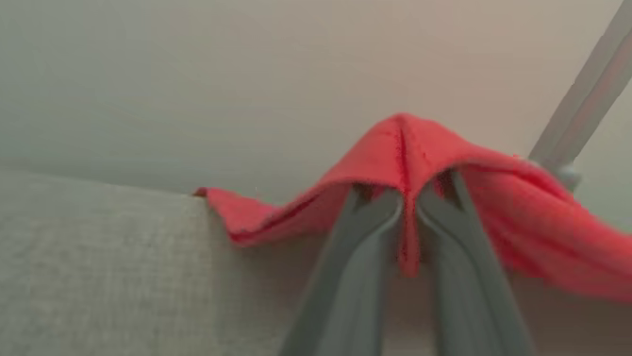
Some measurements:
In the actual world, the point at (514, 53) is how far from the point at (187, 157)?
Close to 35.7 cm.

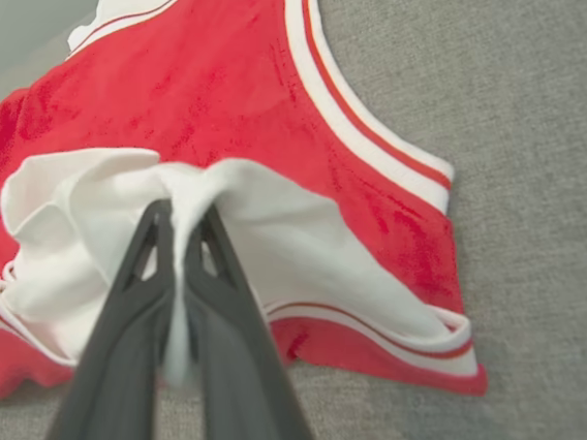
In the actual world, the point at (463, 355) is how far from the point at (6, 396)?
Close to 21.3 cm.

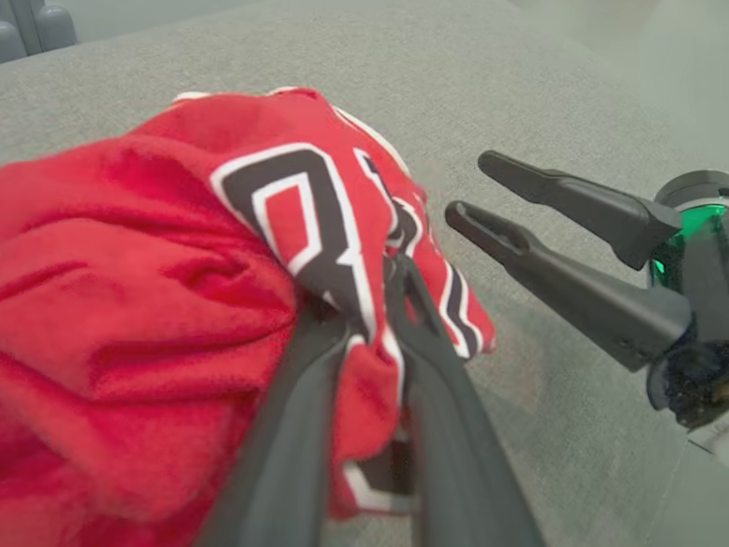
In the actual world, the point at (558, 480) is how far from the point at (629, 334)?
Close to 12.6 cm.

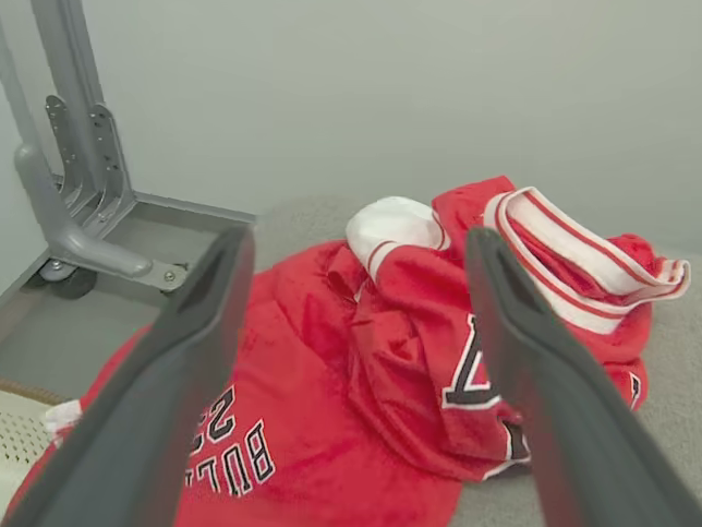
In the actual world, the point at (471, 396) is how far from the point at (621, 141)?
Close to 54.3 cm.

